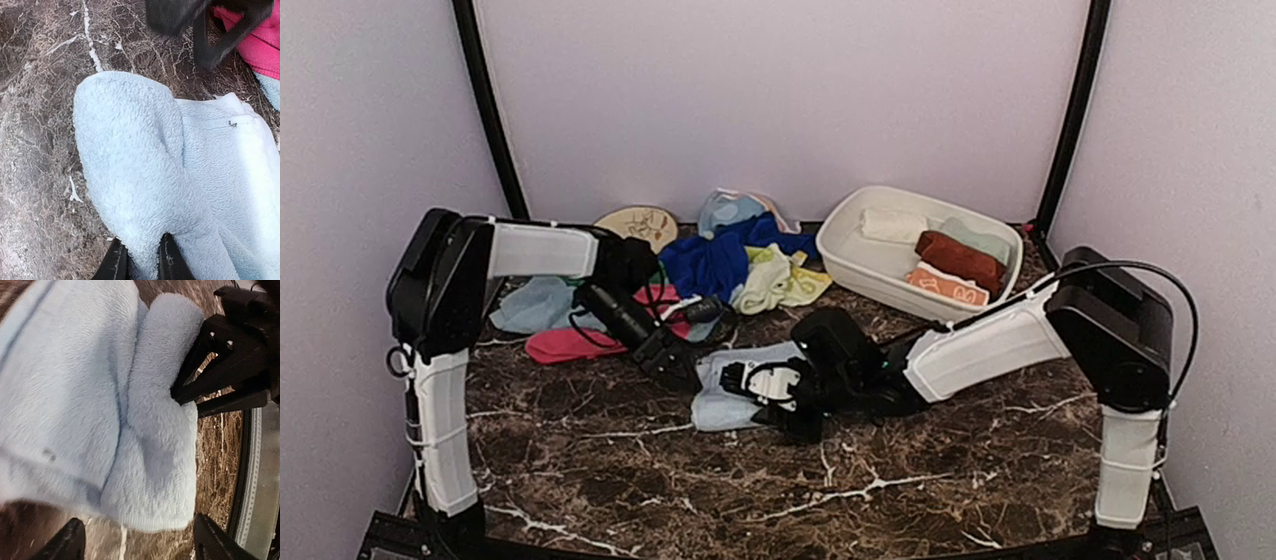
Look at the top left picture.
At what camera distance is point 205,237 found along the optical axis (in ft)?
0.29

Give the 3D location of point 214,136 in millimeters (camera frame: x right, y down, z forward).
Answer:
(51, -2, 130)

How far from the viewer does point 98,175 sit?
0.08 m

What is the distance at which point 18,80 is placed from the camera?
137mm

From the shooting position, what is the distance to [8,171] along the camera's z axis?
11.3cm

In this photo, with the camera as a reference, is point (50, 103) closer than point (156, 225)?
No

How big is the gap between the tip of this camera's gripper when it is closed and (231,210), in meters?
0.06

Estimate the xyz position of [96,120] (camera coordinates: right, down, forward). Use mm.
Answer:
(-19, -9, 87)

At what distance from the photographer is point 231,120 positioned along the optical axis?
134 mm

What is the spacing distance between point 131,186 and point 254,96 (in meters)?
0.17

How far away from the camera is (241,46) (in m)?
0.18

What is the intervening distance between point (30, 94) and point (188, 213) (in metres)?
0.14

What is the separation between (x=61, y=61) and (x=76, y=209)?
117mm

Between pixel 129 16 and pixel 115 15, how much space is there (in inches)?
0.57

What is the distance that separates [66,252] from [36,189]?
44 mm

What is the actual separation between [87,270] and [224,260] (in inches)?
3.17

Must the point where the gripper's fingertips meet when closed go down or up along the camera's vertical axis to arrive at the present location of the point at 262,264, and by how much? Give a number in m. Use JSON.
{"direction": "down", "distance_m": 0.033}

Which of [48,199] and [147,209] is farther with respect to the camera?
[48,199]

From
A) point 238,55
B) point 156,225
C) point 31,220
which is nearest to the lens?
point 156,225

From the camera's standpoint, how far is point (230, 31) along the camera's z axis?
115 mm

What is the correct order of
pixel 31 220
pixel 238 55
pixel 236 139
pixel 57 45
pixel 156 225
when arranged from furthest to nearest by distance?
pixel 238 55 > pixel 57 45 > pixel 236 139 > pixel 31 220 > pixel 156 225

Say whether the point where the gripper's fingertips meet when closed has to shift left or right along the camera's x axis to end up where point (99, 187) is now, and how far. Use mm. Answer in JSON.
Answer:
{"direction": "left", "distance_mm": 19}

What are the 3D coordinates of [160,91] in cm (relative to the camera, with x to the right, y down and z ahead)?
(1.1, -2.7, 10.8)

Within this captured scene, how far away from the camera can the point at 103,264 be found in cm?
6.5

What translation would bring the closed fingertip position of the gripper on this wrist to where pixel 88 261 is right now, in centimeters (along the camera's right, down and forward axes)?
(-3.3, 2.2, 1.1)

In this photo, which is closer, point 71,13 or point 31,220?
point 31,220

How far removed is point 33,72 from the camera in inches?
5.57
